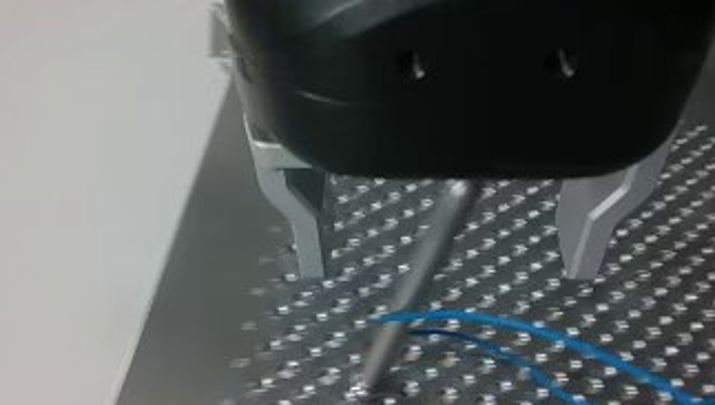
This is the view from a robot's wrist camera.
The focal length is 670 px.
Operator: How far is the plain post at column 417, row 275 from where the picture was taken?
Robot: Around 24.4 cm.
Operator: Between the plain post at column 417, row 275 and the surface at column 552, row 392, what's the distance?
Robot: Around 14.8 cm.
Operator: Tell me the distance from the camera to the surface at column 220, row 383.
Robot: Around 31.6 cm.
